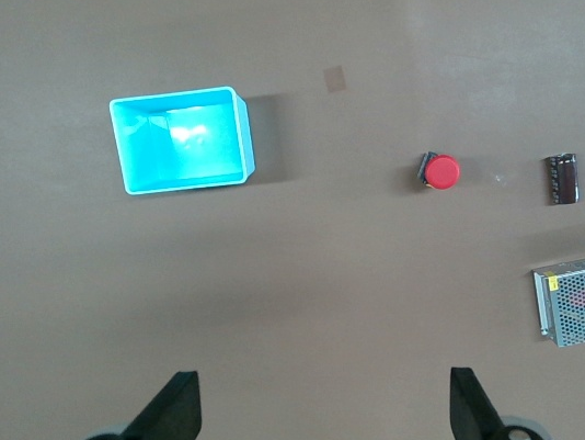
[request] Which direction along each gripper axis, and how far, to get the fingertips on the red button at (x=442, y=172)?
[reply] 10.9 centimetres right / 8.6 centimetres up / 32.4 centimetres forward
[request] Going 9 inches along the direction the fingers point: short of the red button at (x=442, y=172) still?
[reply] Yes
